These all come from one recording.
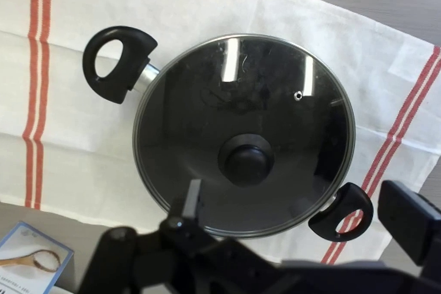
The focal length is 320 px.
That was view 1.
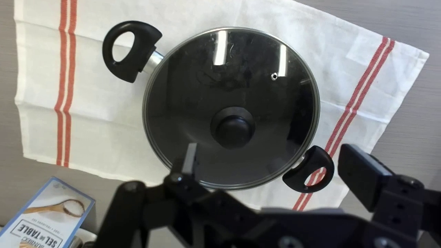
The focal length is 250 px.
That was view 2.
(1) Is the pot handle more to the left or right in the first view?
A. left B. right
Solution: B.
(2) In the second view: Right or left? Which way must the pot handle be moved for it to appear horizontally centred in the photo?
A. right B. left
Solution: B.
